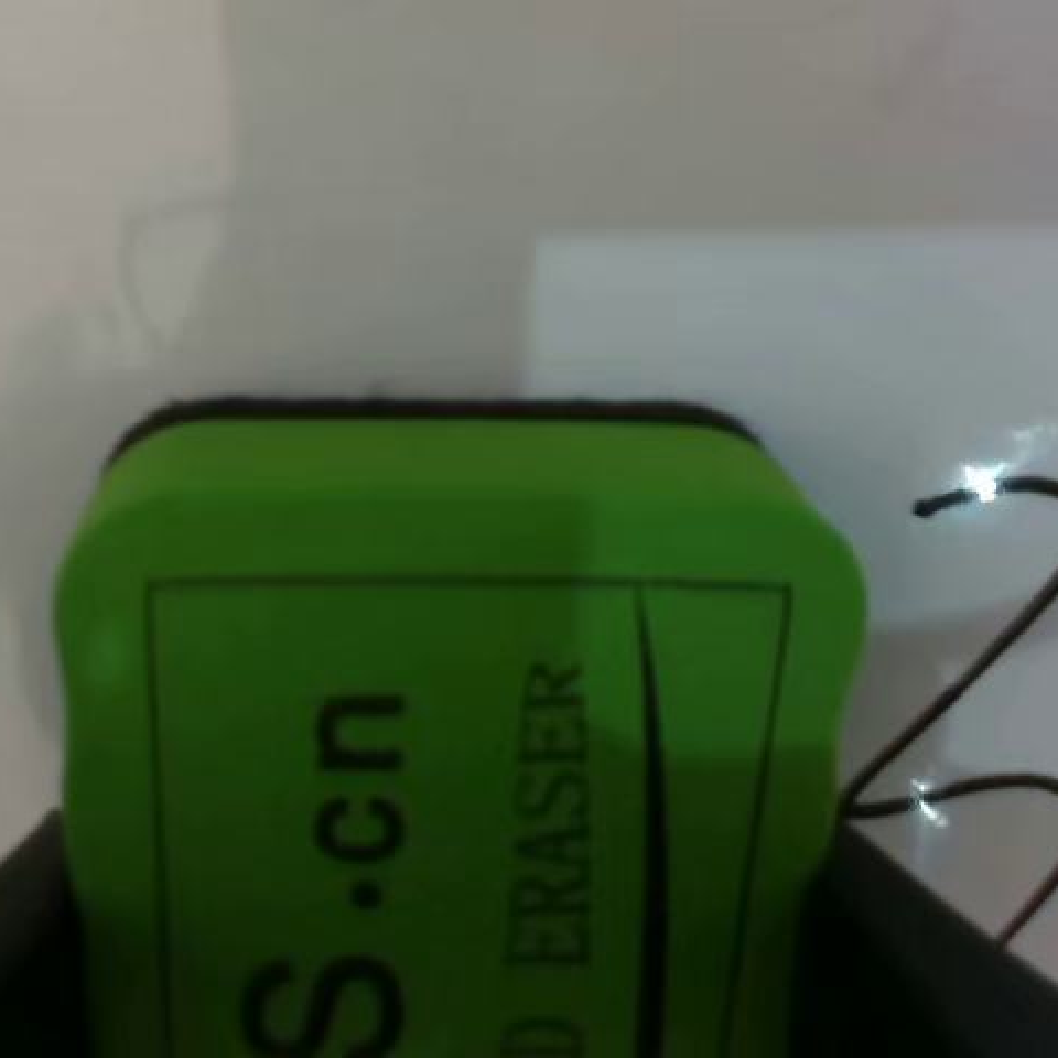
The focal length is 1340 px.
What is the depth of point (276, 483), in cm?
9.0
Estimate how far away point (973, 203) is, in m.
0.108
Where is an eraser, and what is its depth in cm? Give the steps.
Position in the image: (463, 750)
Opposite edges: (67, 730), (840, 730)
Apparent size = 840 − 67 = 773 px
Physical size ≈ 5.4 cm
Depth = focal length × physical size ÷ apparent size = 1340 × 5.4 ÷ 773 = 9.4 cm
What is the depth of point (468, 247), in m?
0.108
